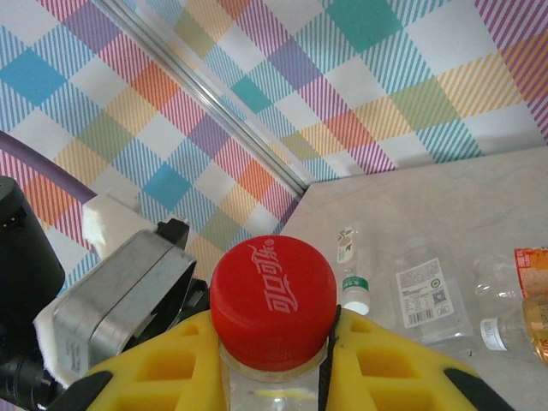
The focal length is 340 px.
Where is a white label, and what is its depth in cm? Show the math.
Position in the image: (425, 299)
Opposite edges: (400, 300), (445, 285)
Size in pixels = √((445 − 400)² + (300 − 285)²) = 47 px
Real size ≈ 5.6 cm
Depth = focal length × real size / size in pixels = 340 × 5.6 / 47 = 40.5 cm
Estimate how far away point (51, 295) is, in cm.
17.2
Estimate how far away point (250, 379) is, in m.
0.080
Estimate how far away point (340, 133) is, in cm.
72.5
